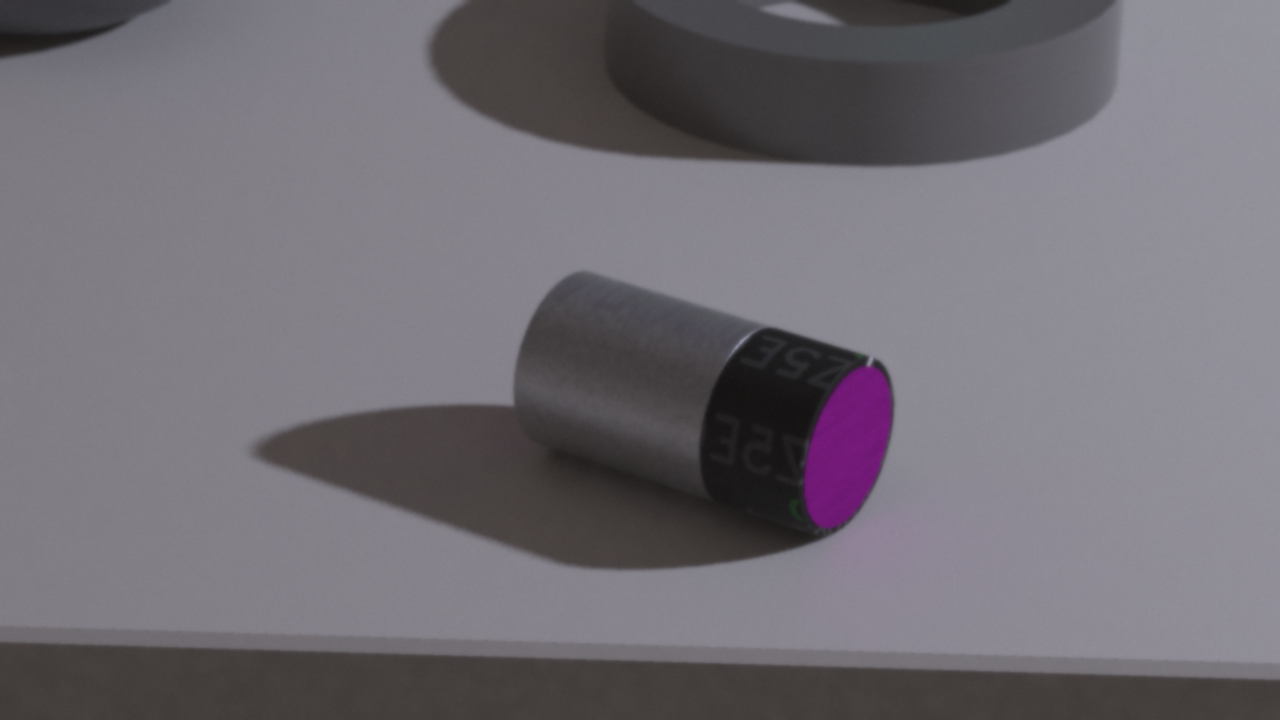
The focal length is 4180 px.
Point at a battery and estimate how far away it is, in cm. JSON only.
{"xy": [704, 401], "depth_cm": 73.3}
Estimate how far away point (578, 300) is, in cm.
75.2
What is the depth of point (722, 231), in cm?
85.5
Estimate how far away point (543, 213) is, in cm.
86.2
